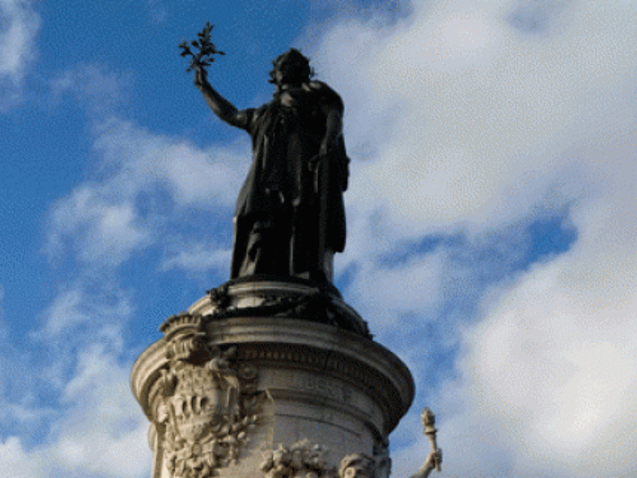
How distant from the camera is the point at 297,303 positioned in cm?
1372

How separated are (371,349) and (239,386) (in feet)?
5.80

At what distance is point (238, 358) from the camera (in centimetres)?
1295

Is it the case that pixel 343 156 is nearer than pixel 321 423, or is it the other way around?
pixel 321 423

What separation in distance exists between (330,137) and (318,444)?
549 centimetres

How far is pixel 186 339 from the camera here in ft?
42.5

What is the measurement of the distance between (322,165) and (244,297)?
273 centimetres

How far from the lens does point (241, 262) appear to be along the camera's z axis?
51.9 feet

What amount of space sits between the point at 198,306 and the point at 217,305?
0.41 m

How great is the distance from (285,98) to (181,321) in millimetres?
5237

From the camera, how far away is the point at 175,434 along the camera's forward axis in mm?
12764

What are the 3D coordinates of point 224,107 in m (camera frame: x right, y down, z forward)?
(-1.59, -2.24, 17.87)

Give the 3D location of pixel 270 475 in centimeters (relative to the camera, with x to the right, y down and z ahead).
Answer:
(-54, 269, 1190)

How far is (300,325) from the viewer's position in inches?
511

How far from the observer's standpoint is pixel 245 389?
41.7ft

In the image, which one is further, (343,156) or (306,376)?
(343,156)

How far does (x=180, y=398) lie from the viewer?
505 inches

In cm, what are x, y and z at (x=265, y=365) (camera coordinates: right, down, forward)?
(-66, 157, 1296)

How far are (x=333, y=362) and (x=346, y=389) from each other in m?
0.40

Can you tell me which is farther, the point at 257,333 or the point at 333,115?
the point at 333,115

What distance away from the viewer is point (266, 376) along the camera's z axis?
12885 mm
